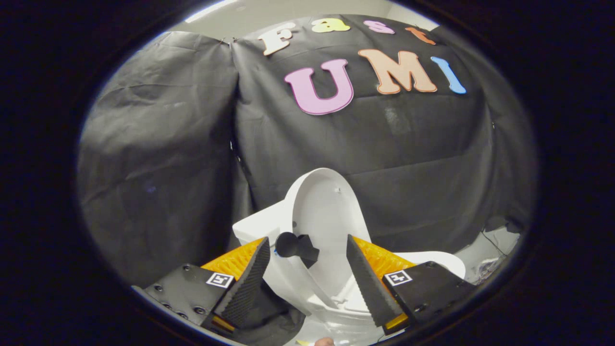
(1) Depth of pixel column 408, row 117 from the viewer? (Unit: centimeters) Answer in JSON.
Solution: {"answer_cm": 56.6}
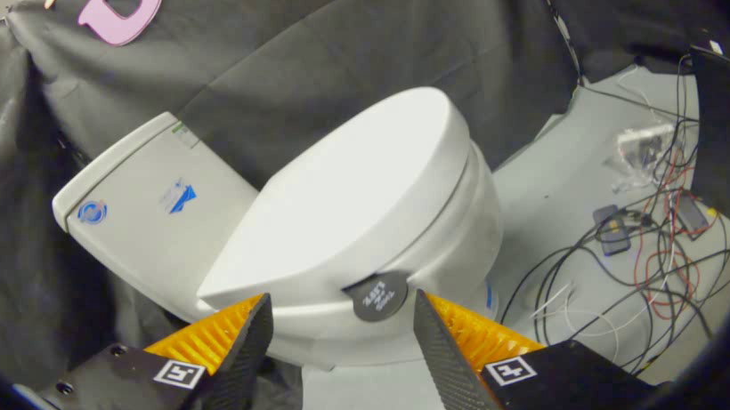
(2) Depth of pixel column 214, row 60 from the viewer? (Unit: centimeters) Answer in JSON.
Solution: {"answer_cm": 59.0}
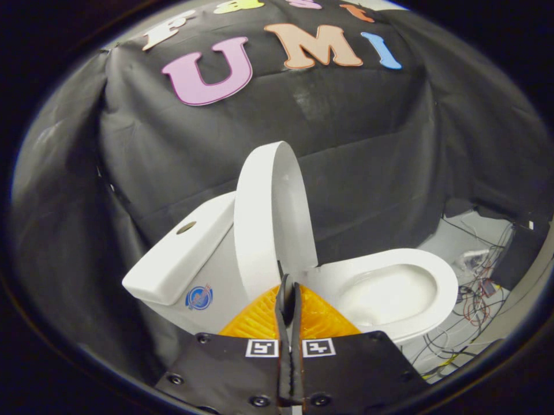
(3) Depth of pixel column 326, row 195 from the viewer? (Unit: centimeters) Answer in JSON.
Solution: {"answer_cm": 69.7}
